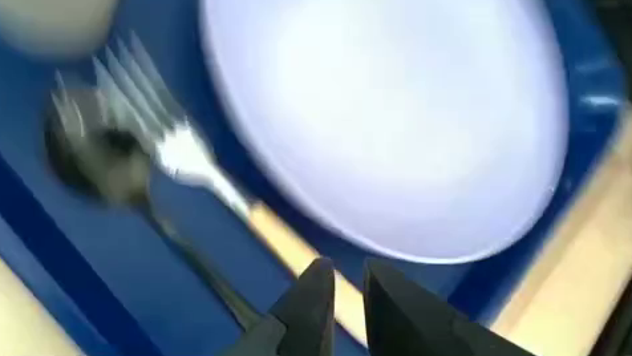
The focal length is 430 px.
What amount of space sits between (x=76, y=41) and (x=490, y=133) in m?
0.237

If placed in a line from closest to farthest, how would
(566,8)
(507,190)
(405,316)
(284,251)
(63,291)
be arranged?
(405,316) → (63,291) → (284,251) → (507,190) → (566,8)

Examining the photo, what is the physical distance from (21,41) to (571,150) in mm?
359

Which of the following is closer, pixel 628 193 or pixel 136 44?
pixel 136 44

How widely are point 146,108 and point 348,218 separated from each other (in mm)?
106

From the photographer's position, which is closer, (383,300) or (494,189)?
(383,300)

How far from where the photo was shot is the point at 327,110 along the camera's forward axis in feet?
0.789

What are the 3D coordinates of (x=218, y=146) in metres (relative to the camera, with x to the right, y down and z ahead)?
(-0.047, -0.015, 0.206)

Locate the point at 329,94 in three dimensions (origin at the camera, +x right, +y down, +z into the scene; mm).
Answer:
(7, -46, 243)

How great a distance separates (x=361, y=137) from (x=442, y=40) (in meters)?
0.098

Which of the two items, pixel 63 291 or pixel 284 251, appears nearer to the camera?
pixel 63 291

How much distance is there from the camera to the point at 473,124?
0.919ft

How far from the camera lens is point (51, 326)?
0.160 meters

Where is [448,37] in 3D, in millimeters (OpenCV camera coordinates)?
(87, -92, 292)

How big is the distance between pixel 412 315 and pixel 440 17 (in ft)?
0.862

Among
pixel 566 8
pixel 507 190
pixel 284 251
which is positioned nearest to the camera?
pixel 284 251

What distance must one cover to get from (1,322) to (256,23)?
177mm

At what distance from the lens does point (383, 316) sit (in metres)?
0.080

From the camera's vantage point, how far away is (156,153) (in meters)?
0.193

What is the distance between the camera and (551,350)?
0.965 ft

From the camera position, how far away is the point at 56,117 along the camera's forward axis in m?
0.178

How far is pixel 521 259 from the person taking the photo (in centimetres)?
26.1

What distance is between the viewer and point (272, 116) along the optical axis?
21.7 centimetres
